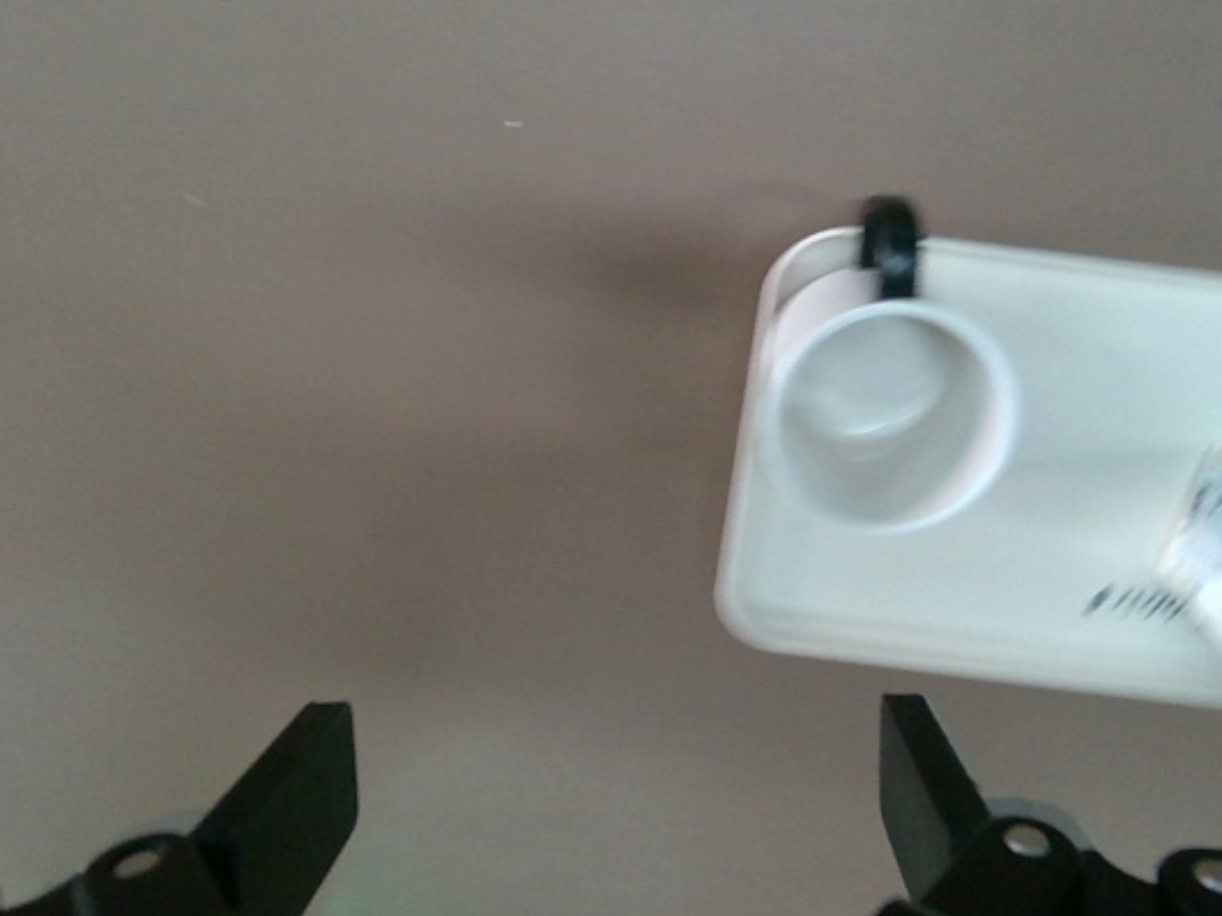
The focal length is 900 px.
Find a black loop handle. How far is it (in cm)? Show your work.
Location: (889, 219)
Endpoints: (888, 298), (895, 197)
Apparent size = sqrt((895 - 888)**2 + (298 - 197)**2) = 101 px
True size ~ 4.0 cm
Distance = focal length * true size / apparent size = 900 * 4.0 / 101 = 35.6 cm
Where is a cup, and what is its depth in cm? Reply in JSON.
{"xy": [894, 394], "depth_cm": 42.1}
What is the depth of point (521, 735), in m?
0.494
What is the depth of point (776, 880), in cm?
51.9
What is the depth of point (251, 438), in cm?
44.3
